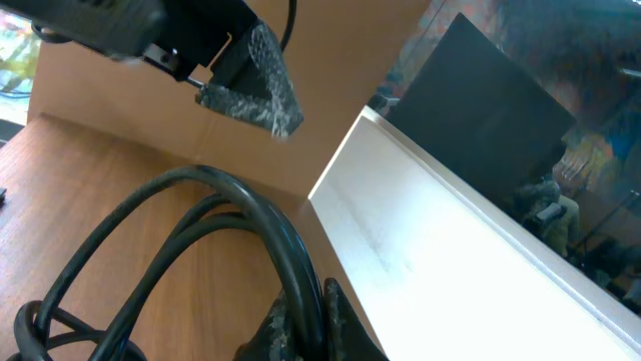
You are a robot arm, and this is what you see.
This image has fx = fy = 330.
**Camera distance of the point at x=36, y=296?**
0.449 metres

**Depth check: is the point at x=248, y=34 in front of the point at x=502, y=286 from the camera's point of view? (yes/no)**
yes

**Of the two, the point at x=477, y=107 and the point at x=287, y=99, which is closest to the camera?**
the point at x=287, y=99

